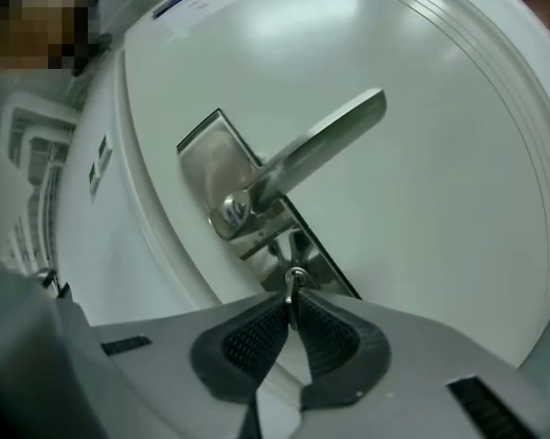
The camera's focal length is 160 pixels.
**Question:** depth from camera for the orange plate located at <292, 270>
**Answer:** I don't see any orange plate in this image.

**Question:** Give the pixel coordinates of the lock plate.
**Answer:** <207, 158>

